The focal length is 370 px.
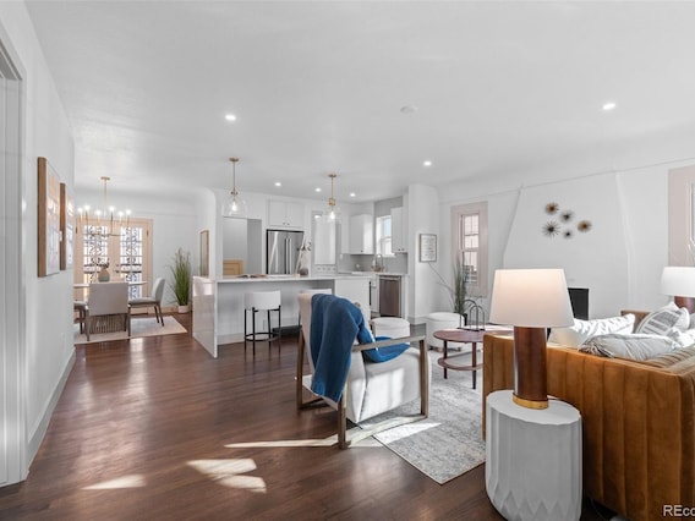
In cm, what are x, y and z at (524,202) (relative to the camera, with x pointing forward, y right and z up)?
(560, 271, 89)

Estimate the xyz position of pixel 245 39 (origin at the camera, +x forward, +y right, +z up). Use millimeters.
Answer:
(2386, -660, 1429)

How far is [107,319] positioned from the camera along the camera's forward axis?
592cm

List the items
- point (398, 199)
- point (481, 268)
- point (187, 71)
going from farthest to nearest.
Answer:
point (398, 199), point (481, 268), point (187, 71)

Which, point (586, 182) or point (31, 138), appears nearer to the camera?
point (31, 138)

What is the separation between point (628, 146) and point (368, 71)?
3.62 metres

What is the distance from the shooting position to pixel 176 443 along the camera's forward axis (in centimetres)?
244

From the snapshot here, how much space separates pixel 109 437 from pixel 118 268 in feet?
21.7

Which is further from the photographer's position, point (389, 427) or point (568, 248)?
point (568, 248)

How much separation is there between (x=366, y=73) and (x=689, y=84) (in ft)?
8.57

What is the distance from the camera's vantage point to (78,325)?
256 inches

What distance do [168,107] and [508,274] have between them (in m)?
3.26

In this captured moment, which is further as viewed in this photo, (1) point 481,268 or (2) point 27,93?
(1) point 481,268

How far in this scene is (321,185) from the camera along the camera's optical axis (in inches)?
263

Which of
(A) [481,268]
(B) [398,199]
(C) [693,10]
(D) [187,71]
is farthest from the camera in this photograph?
(B) [398,199]

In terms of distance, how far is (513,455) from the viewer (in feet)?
5.56

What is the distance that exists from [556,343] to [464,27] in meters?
1.97

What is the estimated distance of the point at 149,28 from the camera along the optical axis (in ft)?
7.45

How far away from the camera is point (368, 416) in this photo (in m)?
2.62

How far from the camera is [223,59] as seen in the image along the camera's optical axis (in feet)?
8.53

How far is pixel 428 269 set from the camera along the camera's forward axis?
6.99 m

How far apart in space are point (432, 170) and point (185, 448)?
4.86 m

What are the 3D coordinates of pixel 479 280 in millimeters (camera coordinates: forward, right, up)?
(6433, 2314, -354)
